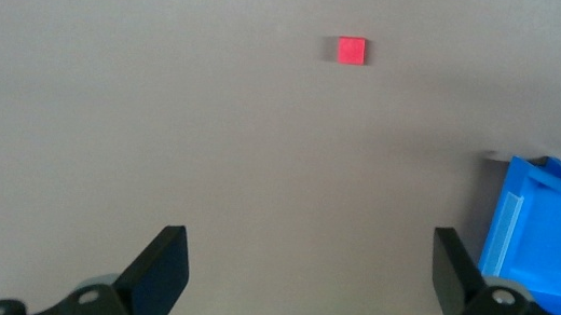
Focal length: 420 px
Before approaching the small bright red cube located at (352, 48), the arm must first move 29 mm right and 92 mm up.
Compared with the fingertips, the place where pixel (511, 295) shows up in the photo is lower.
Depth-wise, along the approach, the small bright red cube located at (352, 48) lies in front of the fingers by 421 mm.
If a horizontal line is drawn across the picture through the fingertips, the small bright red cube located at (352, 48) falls above it.
